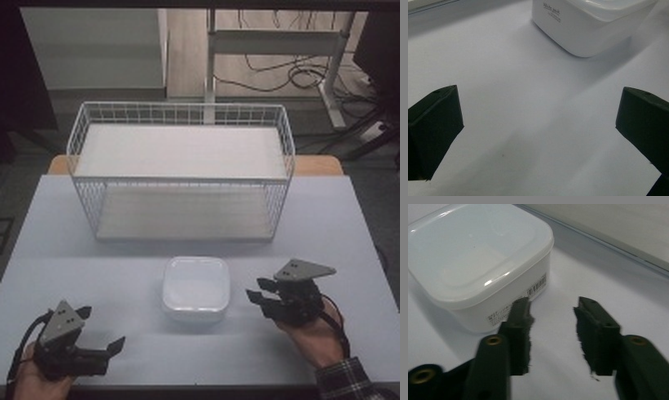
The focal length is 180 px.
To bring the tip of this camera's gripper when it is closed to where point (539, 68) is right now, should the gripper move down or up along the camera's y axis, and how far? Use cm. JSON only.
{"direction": "up", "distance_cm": 3.4}

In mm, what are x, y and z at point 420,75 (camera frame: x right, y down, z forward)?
(-115, -22, 163)

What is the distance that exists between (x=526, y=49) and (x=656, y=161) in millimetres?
164

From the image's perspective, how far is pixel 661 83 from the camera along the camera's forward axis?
7.97 inches

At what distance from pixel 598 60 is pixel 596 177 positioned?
0.131 meters

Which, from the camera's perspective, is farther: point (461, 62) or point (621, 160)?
point (461, 62)

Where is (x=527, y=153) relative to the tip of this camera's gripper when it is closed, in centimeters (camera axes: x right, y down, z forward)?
(-1.1, 4.1, 2.5)

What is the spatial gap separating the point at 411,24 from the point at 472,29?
7.1 cm

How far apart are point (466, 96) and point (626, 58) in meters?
0.188

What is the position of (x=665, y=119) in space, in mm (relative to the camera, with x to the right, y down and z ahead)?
(50, 9, 73)

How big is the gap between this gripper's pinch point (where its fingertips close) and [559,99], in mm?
61

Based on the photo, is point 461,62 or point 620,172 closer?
point 620,172

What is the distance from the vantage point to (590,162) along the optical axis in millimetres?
141

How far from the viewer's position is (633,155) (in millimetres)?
150

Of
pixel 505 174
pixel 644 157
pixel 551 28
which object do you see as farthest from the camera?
pixel 551 28

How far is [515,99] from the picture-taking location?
163 millimetres

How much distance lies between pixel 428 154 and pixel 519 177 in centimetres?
7.5

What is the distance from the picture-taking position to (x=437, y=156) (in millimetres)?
74

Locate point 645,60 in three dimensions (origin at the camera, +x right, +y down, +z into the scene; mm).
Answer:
(129, -46, 222)

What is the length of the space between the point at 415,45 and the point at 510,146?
154mm

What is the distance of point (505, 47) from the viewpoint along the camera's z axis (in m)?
0.200

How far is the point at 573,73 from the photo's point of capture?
192 millimetres

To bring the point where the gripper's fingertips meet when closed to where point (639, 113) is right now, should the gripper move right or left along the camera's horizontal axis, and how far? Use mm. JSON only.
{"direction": "right", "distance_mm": 44}

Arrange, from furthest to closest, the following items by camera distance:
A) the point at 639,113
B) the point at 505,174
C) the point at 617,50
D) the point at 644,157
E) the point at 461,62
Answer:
1. the point at 617,50
2. the point at 461,62
3. the point at 644,157
4. the point at 505,174
5. the point at 639,113

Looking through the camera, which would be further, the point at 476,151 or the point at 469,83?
the point at 469,83

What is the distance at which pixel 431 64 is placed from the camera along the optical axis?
0.173m

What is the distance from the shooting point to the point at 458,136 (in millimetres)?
136
